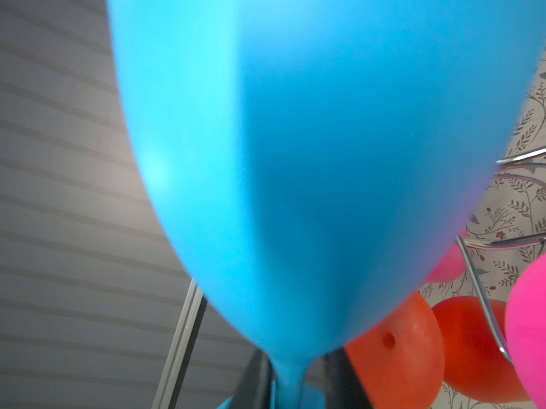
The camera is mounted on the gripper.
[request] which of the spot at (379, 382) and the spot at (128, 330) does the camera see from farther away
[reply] the spot at (128, 330)
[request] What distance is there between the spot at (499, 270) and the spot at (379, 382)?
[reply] approx. 0.379 metres
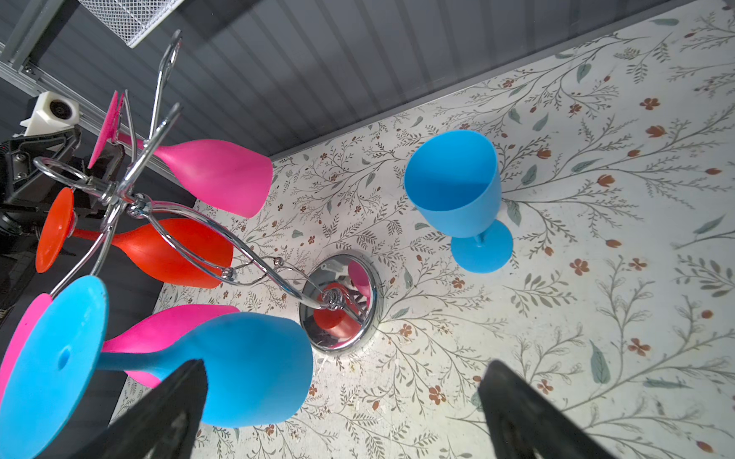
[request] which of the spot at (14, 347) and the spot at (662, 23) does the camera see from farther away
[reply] the spot at (662, 23)
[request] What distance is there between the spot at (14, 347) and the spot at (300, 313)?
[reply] approx. 0.315 metres
